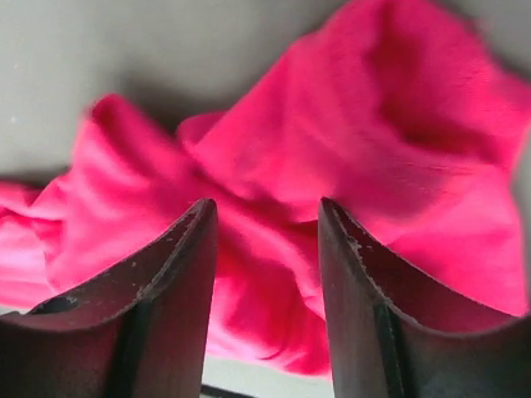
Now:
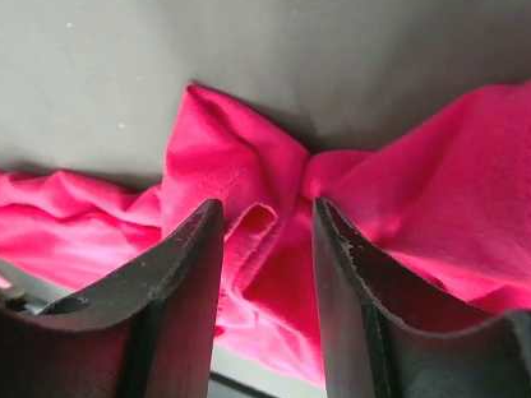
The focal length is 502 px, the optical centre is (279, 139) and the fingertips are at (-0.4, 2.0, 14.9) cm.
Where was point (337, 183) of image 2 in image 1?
[199, 145]
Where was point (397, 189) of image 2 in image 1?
[255, 141]
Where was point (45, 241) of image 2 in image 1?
out of view
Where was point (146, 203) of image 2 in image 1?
[49, 196]
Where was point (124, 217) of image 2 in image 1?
[30, 214]
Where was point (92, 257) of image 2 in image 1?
[15, 264]
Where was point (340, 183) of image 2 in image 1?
[201, 145]
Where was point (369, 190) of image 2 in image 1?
[227, 147]
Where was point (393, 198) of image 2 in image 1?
[254, 150]
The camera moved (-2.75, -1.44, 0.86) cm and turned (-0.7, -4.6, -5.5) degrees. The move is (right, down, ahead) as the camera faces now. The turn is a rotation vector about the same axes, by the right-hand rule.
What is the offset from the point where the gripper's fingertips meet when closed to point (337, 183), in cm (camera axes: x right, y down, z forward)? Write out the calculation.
In image 1: (199, 145)
Lens distortion: small
With the camera's turn undone = (199, 145) rotated by (0.7, 4.6, 5.5) degrees = (240, 133)
Parallax in x = 240 - 337 = -97 px
Pixels from centre = 240 - 279 = -39 px
Depth = (focal length · move right - pixels from centre · move ahead) / parallax = (502 · (-2.75) - (-39) · 0.86) / (-97) = (-1380.5 - (-33.54)) / (-97) = -1346.96 / (-97) = 13.9 cm
Right of the camera = (x - centre x) · depth / focal length = (337 - 279) · 13.9 / 502 = 1.6 cm
Down from the camera = (y - centre y) · depth / focal length = (183 - 139) · 13.9 / 502 = 1.2 cm
From the fingertips = (right, down, depth) - fingertips = (1.6, 1.2, 13.9) - (-0.4, 2.0, 14.9) = (2.0, -0.8, -1.0) cm
If I closed now, would that point be between the fingertips? maybe
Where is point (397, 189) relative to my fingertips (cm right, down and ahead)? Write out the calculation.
In image 1: (255, 141)
Lens distortion: small
With the camera's turn undone = (255, 141) rotated by (0.7, 4.6, 5.5) degrees = (295, 134)
Parallax in x = 295 - 397 = -102 px
Pixels from centre = 295 - 279 = 16 px
Depth = (focal length · move right - pixels from centre · move ahead) / parallax = (502 · (-2.75) - 16 · 0.86) / (-102) = (-1380.5 - 13.76) / (-102) = -1394.26 / (-102) = 13.7 cm
Right of the camera = (x - centre x) · depth / focal length = (397 - 279) · 13.7 / 502 = 3.2 cm
Down from the camera = (y - centre y) · depth / focal length = (189 - 139) · 13.7 / 502 = 1.4 cm
From the fingertips = (right, down, depth) - fingertips = (3.2, 1.4, 13.7) - (-0.4, 2.0, 14.9) = (3.6, -0.6, -1.2) cm
If I closed now, would that point be between the fingertips? maybe
